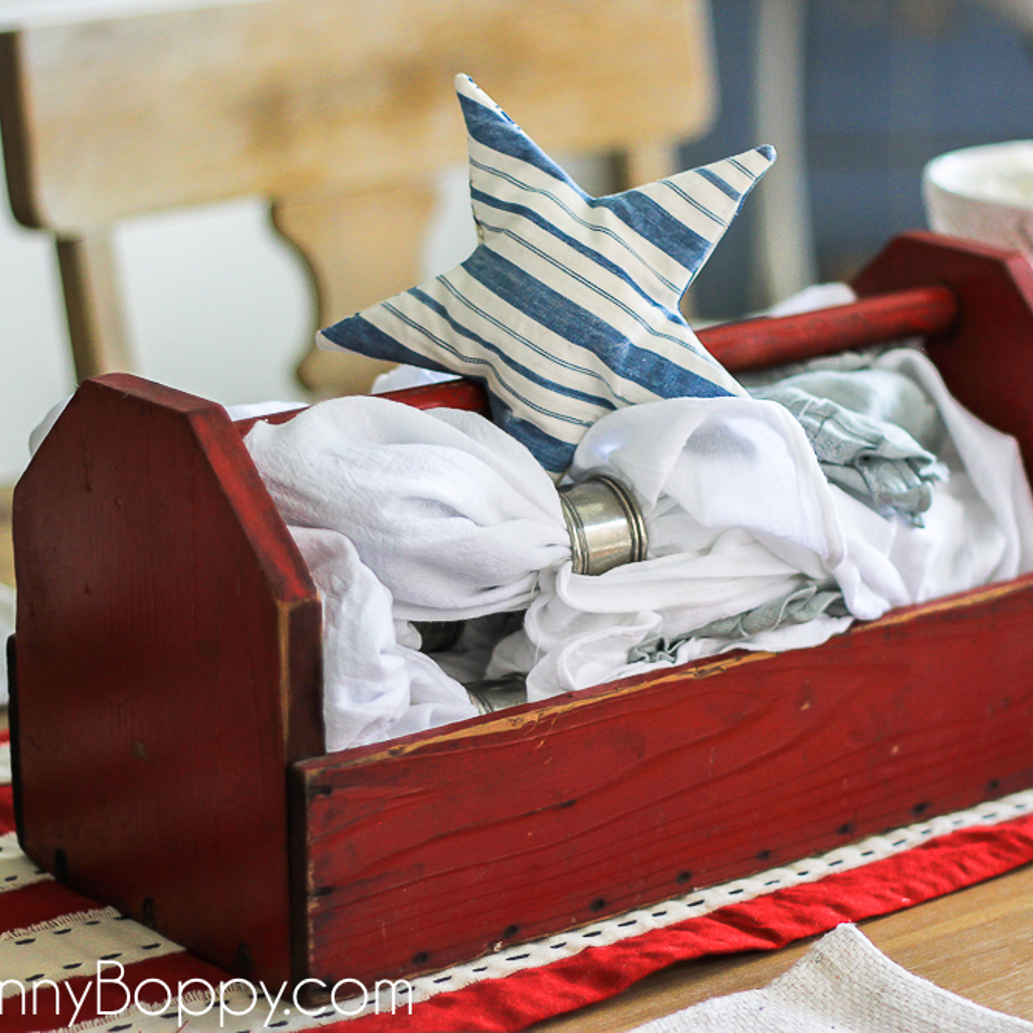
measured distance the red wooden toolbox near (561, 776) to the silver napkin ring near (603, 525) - 0.10 metres
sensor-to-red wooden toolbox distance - 0.93 metres
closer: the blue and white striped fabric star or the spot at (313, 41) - The blue and white striped fabric star
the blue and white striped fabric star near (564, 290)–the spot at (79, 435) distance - 0.20 metres
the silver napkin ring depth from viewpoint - 0.96 metres
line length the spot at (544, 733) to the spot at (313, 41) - 0.65 metres
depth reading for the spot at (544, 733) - 0.92 metres
